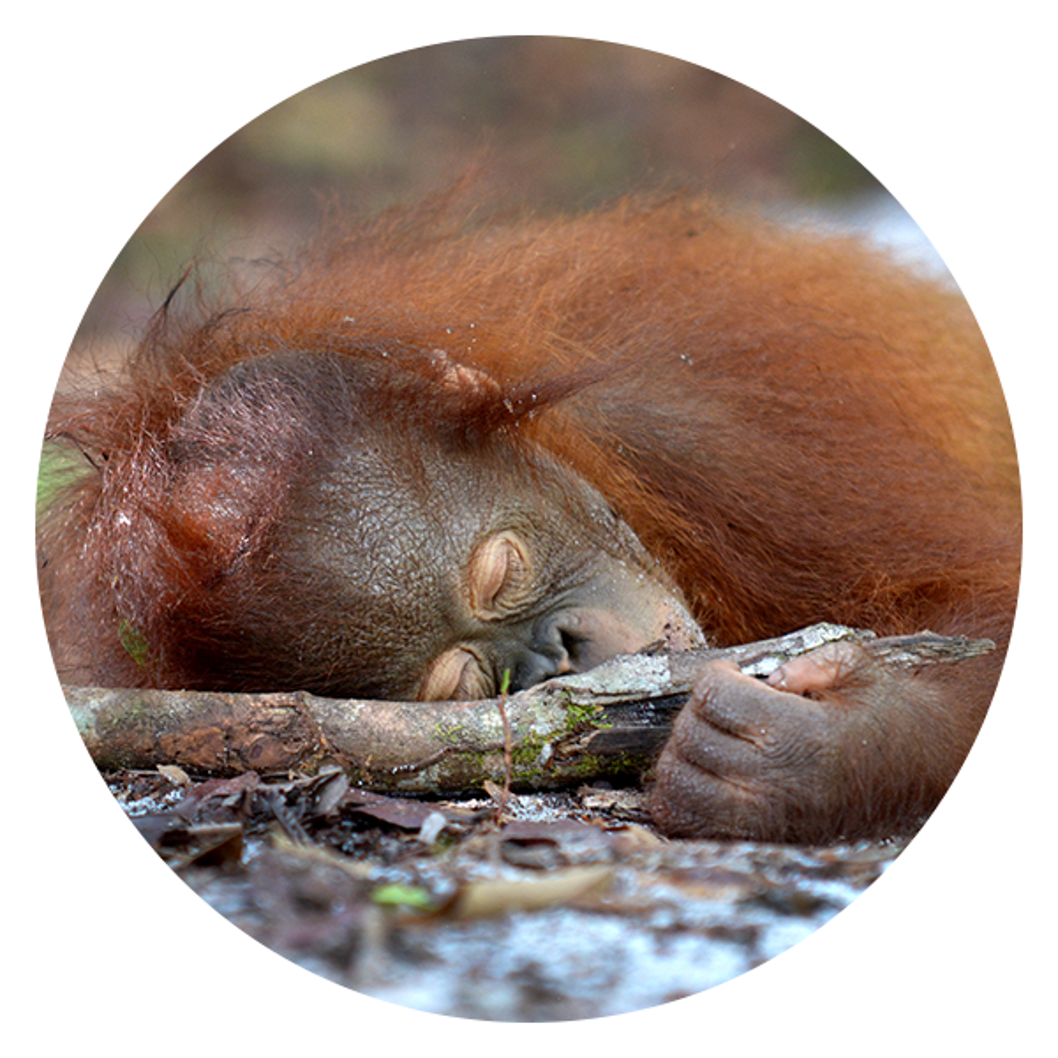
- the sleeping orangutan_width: 24.2 centimeters.
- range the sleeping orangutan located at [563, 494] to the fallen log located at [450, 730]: 13.1 centimeters.
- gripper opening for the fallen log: 3.3 centimeters.
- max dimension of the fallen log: 34.4 centimeters.
